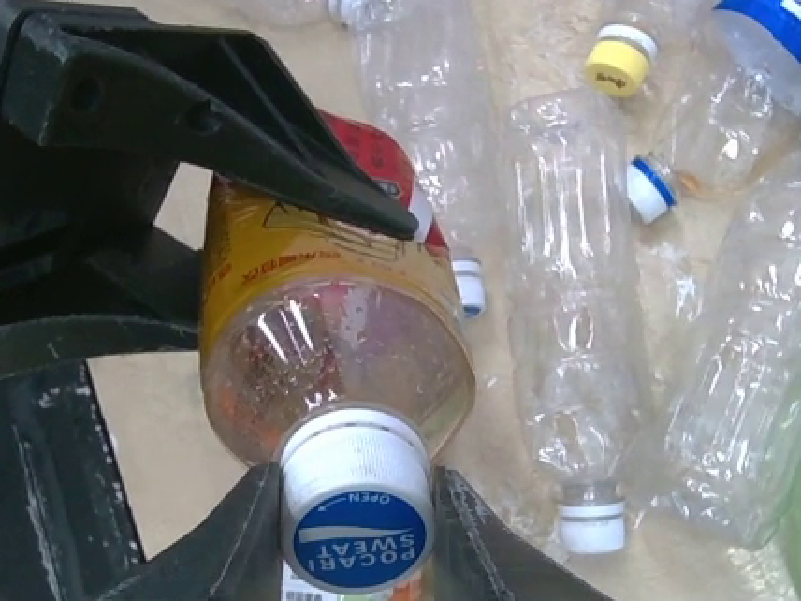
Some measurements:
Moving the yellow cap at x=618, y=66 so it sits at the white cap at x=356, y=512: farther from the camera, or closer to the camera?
Closer.
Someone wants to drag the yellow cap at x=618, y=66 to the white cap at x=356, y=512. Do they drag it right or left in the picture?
Left.
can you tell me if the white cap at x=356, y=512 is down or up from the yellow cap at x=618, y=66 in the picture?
Down.
